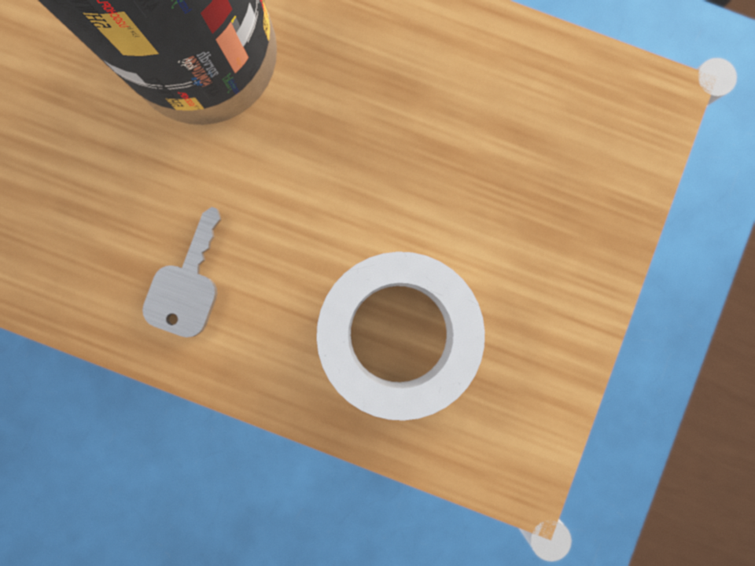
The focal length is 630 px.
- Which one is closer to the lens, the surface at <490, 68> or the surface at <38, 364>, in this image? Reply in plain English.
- Measured from the camera, the closer of the surface at <490, 68> and the surface at <38, 364> is the surface at <490, 68>.
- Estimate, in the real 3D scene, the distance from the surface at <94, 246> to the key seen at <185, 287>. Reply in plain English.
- Taking depth into account, the surface at <94, 246> and the key seen at <185, 287> are 3.5 centimeters apart.
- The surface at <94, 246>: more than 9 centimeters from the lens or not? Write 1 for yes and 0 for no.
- 1
